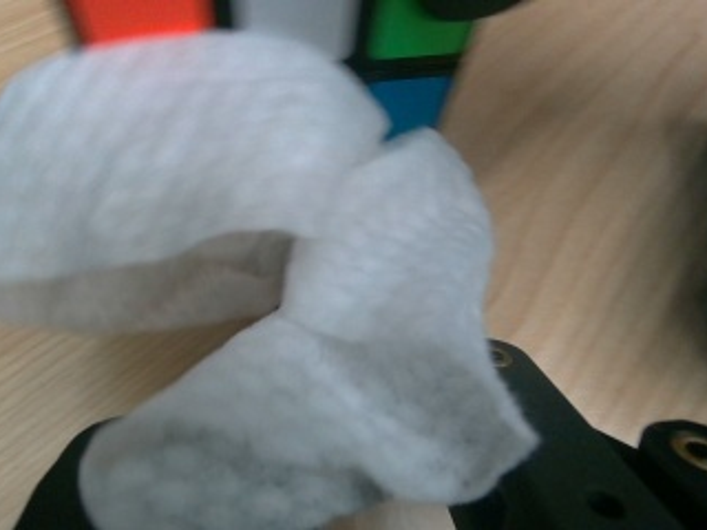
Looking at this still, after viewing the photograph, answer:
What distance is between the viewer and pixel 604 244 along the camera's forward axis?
14.9cm

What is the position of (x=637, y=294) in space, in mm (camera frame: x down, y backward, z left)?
(8, -142, -80)

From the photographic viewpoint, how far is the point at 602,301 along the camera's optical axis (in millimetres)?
140

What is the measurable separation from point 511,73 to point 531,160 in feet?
0.135

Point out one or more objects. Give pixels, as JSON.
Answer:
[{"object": "crumpled white wipe", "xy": [277, 310]}]

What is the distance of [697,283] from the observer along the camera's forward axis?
0.147m

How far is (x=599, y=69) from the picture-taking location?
0.190 metres

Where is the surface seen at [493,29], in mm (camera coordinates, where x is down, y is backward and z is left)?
(-93, -193, -55)

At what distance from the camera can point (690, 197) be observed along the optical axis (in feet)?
0.538

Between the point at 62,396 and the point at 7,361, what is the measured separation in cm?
1.7

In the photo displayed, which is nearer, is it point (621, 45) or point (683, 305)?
point (683, 305)

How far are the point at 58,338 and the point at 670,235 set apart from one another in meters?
0.177

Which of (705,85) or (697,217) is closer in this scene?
(697,217)

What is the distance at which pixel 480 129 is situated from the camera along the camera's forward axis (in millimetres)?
165

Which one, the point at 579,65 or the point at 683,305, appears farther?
the point at 579,65

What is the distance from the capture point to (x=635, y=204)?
0.159 meters

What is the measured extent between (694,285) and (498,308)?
0.061 metres

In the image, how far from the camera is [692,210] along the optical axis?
0.529 feet
